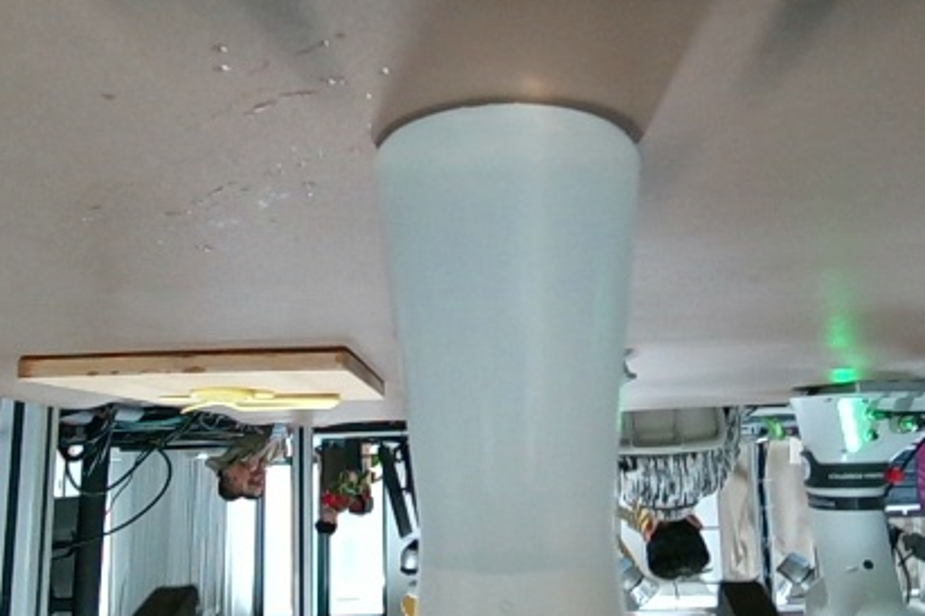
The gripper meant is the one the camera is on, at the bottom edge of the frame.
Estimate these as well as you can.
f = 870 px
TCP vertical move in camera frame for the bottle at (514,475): up
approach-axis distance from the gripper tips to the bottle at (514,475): 34 millimeters
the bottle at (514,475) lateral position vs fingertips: right by 10 millimeters
